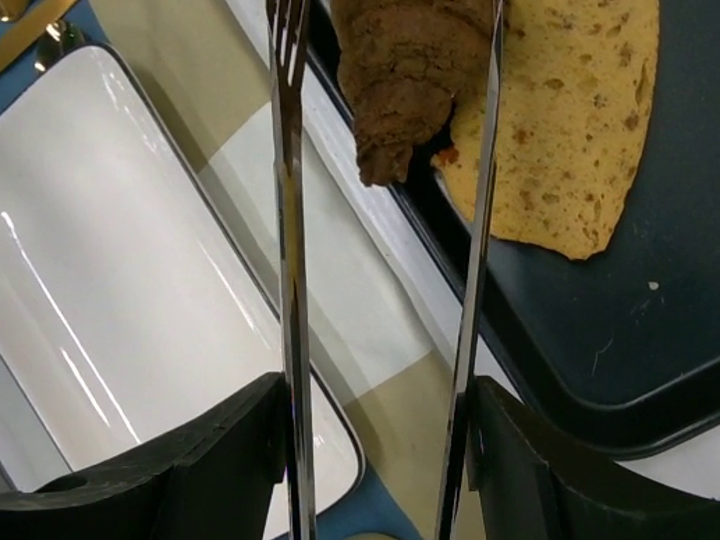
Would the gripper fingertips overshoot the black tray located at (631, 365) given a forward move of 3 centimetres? no
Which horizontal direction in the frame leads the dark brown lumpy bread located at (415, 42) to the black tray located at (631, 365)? right
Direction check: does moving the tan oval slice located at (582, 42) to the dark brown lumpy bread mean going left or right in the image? left
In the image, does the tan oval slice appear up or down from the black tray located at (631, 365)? up
